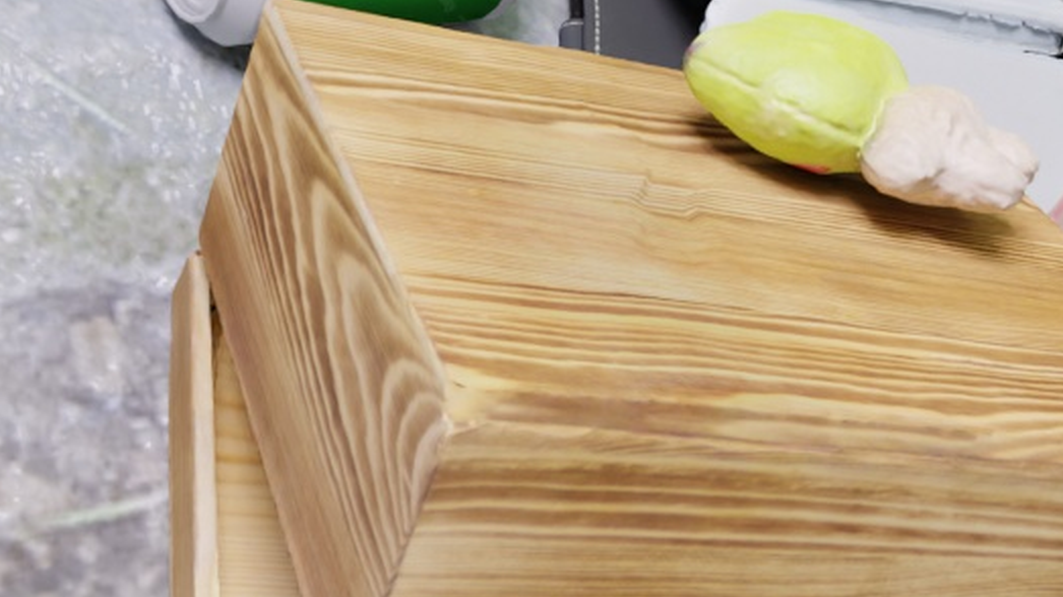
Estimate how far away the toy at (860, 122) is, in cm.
60.2
